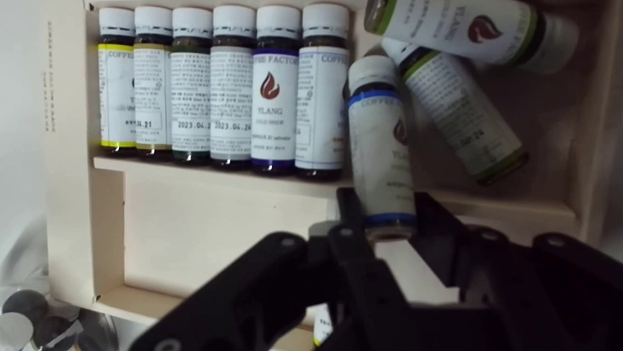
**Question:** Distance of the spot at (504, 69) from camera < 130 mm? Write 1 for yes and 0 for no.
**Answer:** 0

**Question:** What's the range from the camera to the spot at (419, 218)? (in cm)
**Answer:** roughly 15.9 cm

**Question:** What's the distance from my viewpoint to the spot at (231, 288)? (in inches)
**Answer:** roughly 3.9 in

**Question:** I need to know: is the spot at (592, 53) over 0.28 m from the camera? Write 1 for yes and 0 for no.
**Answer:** 0

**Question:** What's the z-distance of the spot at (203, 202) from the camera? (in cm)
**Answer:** roughly 23.4 cm

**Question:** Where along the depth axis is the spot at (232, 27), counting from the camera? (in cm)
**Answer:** roughly 19.0 cm

